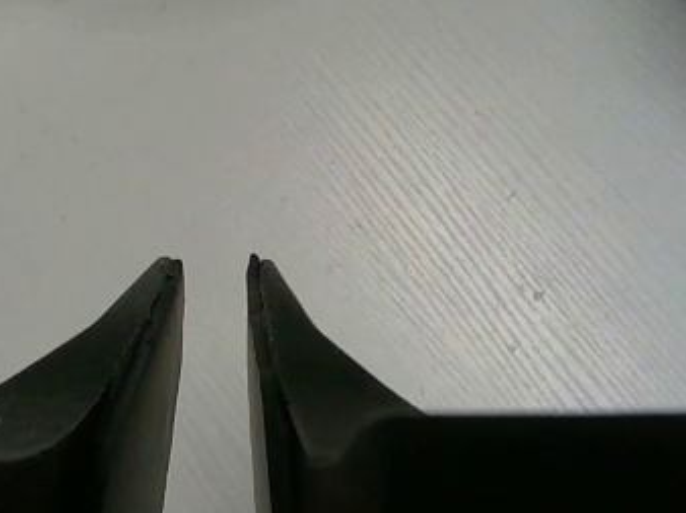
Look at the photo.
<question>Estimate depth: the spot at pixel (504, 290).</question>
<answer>0.321 meters</answer>
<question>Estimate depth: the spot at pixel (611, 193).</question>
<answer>0.325 meters</answer>
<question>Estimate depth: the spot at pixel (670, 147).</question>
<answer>0.326 meters</answer>
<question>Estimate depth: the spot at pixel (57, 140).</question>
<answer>0.356 meters</answer>
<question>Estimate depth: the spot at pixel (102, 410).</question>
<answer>0.080 meters</answer>
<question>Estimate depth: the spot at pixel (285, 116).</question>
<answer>0.347 meters</answer>
